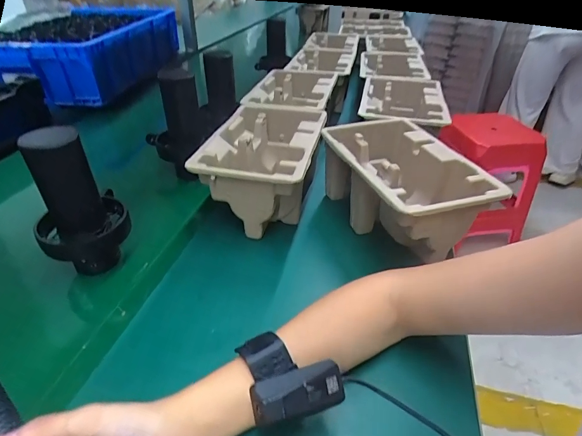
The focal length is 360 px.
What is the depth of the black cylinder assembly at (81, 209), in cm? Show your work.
Edge pixels: (23, 134), (110, 269)
Actual size: about 18.9 cm
Size in the image = sqrt((110 - 23)^2 + (269 - 134)^2) = 161 px
Depth = focal length * actual size / size in the image = 360 * 18.9 / 161 = 42.3 cm
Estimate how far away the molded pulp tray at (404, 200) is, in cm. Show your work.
Edge pixels: (321, 133), (468, 231)
Actual size: about 24.4 cm
Size in the image = sqrt((468 - 321)^2 + (231 - 133)^2) = 177 px
Depth = focal length * actual size / size in the image = 360 * 24.4 / 177 = 49.6 cm
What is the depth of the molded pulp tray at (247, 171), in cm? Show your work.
Edge pixels: (184, 167), (313, 167)
Actual size: about 19.4 cm
Size in the image = 313 - 184 = 129 px
Depth = focal length * actual size / size in the image = 360 * 19.4 / 129 = 54.1 cm
